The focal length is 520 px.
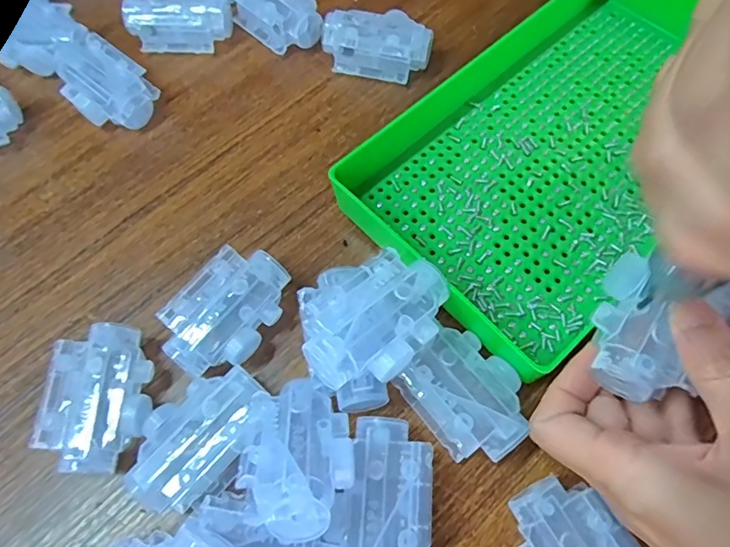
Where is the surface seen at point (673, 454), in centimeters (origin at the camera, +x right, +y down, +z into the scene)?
(10.9, 6.4, 18.3)

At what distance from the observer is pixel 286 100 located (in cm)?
34.4

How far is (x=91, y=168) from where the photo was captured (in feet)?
1.074

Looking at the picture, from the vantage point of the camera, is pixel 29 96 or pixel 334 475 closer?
pixel 334 475

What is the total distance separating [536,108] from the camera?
0.314m

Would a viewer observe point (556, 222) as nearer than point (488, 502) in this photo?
No

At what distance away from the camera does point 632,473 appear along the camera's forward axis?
0.182 meters

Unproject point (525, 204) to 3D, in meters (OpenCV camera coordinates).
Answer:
(0.090, -0.039, 0.289)

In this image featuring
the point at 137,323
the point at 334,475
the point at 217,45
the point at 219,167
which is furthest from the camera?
the point at 217,45

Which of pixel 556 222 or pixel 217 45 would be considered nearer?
pixel 556 222

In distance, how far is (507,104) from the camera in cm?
31.7

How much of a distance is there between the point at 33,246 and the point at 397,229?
0.707 ft

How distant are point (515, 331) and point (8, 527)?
0.861ft

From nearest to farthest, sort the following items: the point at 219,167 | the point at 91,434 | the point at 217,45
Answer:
1. the point at 91,434
2. the point at 219,167
3. the point at 217,45

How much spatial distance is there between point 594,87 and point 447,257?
5.82 inches

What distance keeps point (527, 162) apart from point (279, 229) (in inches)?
5.85

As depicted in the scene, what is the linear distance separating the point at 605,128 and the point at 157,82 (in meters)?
0.291

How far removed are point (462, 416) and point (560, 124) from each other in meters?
0.185

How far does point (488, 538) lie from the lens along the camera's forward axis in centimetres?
23.4

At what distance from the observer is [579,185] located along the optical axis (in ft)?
0.952

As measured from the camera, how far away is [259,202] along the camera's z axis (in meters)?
0.313

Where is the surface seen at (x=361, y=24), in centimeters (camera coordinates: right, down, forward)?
(-0.2, -15.9, 33.2)

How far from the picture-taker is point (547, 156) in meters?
0.299
